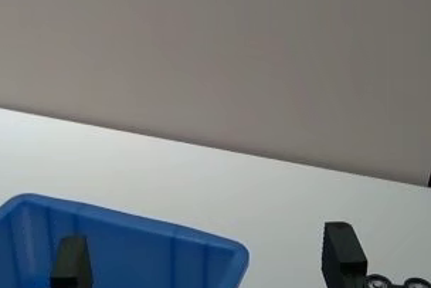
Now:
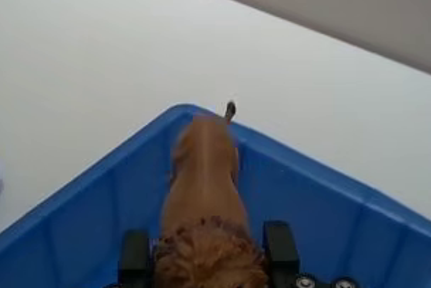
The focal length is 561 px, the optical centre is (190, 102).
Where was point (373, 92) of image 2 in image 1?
[183, 171]
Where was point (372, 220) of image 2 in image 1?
[182, 248]
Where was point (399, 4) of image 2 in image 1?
[191, 100]
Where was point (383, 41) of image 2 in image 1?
[186, 132]
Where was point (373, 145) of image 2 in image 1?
[188, 210]
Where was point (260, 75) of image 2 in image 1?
[88, 174]
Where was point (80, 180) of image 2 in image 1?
out of view
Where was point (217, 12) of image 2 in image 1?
[45, 130]
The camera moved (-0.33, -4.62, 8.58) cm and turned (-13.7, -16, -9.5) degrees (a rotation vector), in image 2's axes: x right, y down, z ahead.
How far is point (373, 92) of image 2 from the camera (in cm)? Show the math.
Match in image 1: (183, 171)
Lens distortion: small
Corrected for the turn = (183, 171) rotated by (13.7, 16, 9.5) degrees = (343, 47)
Parallax in y = 47 - 92 = -45 px
Pixels from centre = 47 - 102 = -55 px
Depth = (focal length * move down - pixels from centre * move ahead) / parallax = (561 * (-4.62) - (-55) * 8.58) / (-45) = (-2591.82 - (-471.9)) / (-45) = -2119.92 / (-45) = 47.1 cm
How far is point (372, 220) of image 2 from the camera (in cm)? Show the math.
Match in image 1: (182, 248)
Lens distortion: small
Corrected for the turn = (182, 248) rotated by (13.7, 16, 9.5) degrees = (327, 123)
Parallax in y = 123 - 220 = -97 px
Pixels from centre = 123 - 102 = 21 px
Depth = (focal length * move down - pixels from centre * move ahead) / parallax = (561 * (-4.62) - 21 * 8.58) / (-97) = (-2591.82 - 180.18) / (-97) = -2772 / (-97) = 28.6 cm
